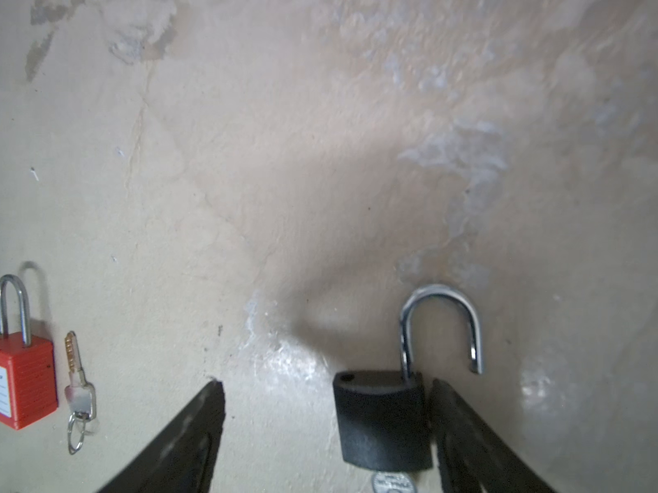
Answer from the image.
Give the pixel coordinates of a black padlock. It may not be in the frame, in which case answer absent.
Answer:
(381, 420)
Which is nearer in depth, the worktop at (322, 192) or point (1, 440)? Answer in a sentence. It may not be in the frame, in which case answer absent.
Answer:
The worktop at (322, 192) and point (1, 440) differ in depth, and the closer of them is the worktop at (322, 192).
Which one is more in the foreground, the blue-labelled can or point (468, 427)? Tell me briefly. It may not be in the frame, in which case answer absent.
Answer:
absent
